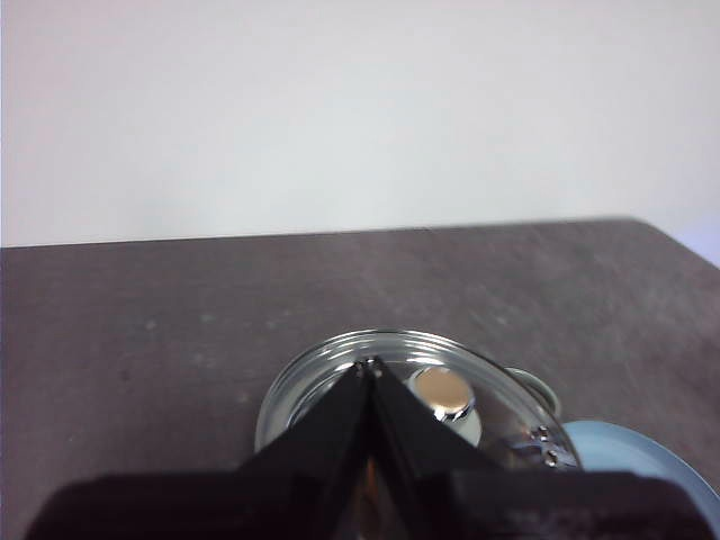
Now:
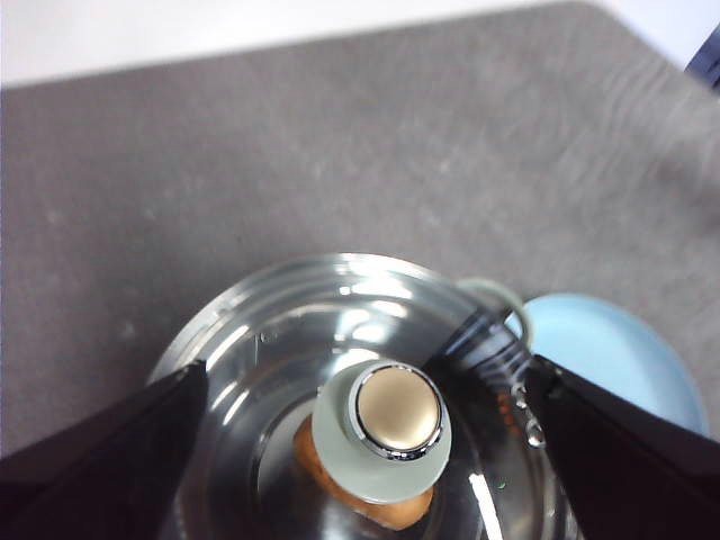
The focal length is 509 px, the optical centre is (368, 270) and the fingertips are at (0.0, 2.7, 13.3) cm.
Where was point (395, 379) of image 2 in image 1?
[440, 374]
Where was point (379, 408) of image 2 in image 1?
[428, 387]
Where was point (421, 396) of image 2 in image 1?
[458, 386]
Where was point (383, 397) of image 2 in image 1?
[432, 382]
